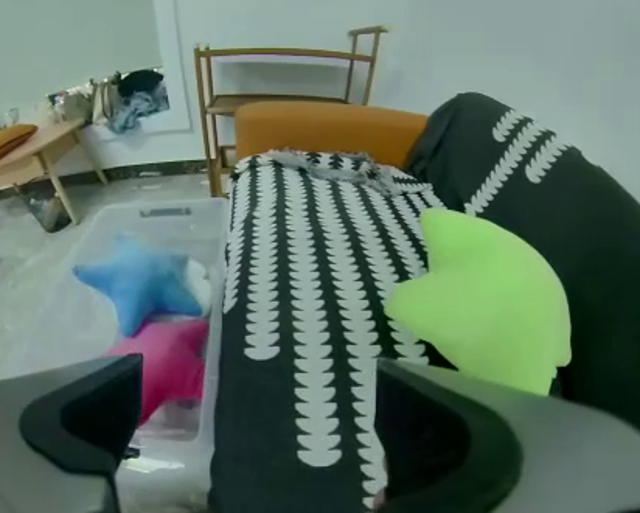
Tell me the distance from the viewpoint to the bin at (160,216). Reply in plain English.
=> Estimated at 62.5 cm.
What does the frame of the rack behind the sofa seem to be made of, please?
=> Wood, by the look of it
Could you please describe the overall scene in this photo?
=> A gripper's two jaws reach into a room with a sofa draped in a black and white patterned cover, with a bright green cushion resting on it. Beside the sofa is a clear plastic tub holding soft cushions. A wooden rack and a small table stand farther back near pale walls.
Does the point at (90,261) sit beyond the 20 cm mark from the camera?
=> yep
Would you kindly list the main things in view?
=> Sofa, patterned cover, cushions, plastic tub, wooden rack, table, gripper jaws
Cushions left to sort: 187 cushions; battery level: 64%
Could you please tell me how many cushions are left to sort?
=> 187 cushions
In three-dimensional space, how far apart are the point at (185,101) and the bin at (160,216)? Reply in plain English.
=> About 78.2 cm, straight-line.
